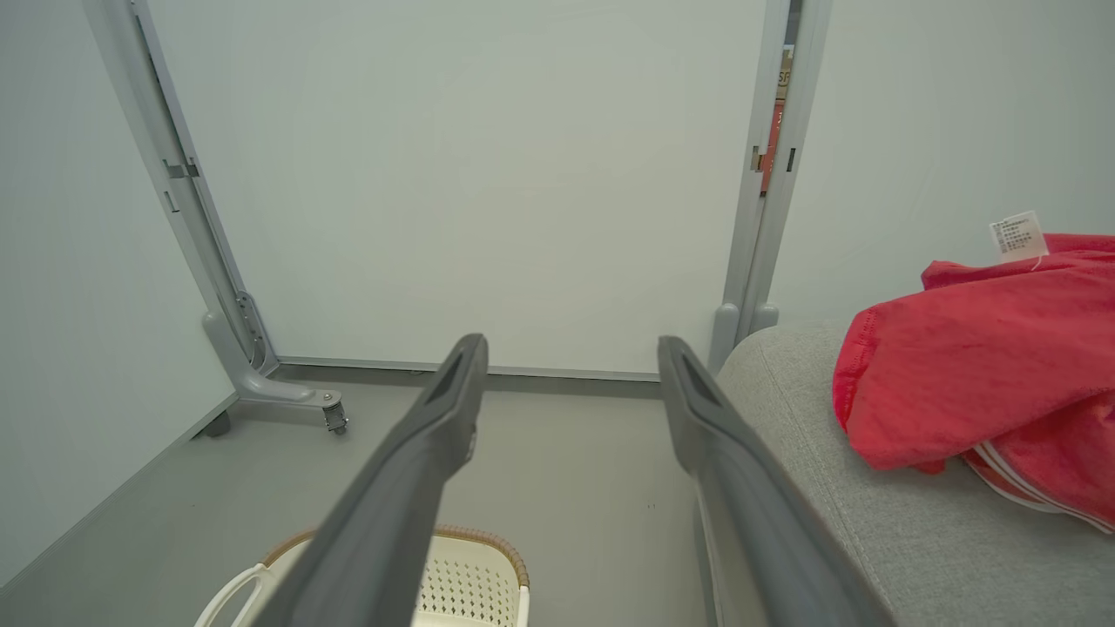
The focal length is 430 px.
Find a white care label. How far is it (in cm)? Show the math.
Pixel: (1016, 233)
Endpoints: (1012, 217), (1025, 259)
Size in pixels = √((1025 - 1012)² + (259 - 217)²) = 44 px
Actual size ≈ 2.9 cm
Distance = focal length × actual size / size in pixels = 430 × 2.9 / 44 = 28.3 cm
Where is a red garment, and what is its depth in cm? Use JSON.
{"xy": [973, 375], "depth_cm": 24.5}
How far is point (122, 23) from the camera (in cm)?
59.4
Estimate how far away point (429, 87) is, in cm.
66.2
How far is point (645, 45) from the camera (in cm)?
60.3
